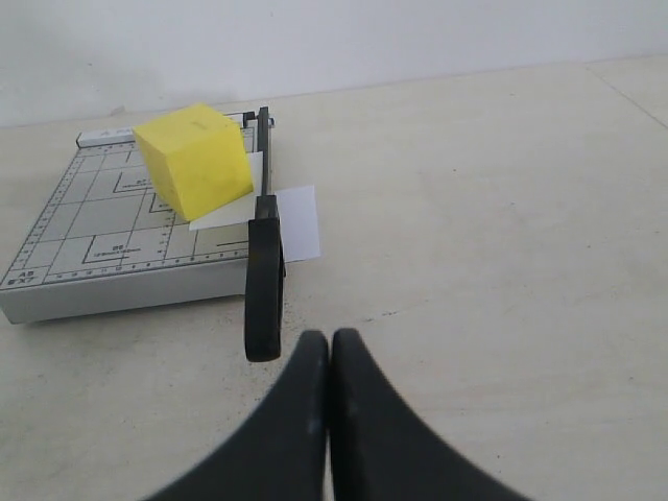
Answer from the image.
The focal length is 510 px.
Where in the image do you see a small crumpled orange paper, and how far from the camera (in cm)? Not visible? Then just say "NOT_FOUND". NOT_FOUND
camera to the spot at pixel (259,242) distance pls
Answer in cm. 32 centimeters.
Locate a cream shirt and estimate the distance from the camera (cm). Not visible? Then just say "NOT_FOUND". NOT_FOUND
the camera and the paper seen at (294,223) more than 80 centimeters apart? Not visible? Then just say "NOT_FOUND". No.
